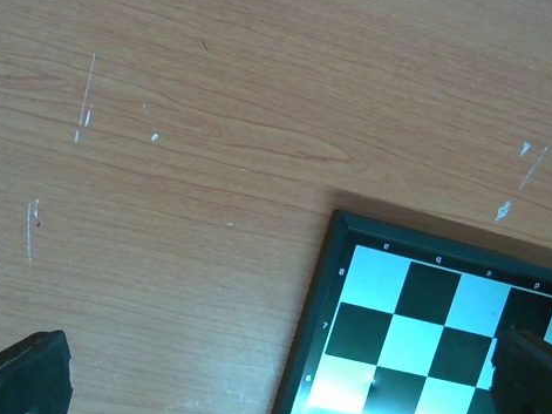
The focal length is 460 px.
(1) The bare wooden table at (200, 87) — depth?
Solution: approx. 24.2 centimeters
(2) Please tell me the depth of the spot at pixel (39, 396) as seen from the camera.
Solution: approx. 8.5 centimeters
(3) So how far is the spot at pixel (225, 175) from the bare wooden table at (200, 87)?
Solution: approx. 4.9 centimeters
(4) Compute the depth of the spot at pixel (434, 321) in camera coordinates.
Solution: approx. 25.9 centimeters
(5) At what distance from the camera does the spot at pixel (225, 175) appear?
Solution: approx. 25.1 centimeters
(6) How much is the distance from the spot at pixel (380, 339) to the spot at pixel (389, 196)?
Solution: approx. 8.1 centimeters
(7) Where along the depth axis is the spot at pixel (15, 127), counting from the camera?
Solution: approx. 23.5 centimeters
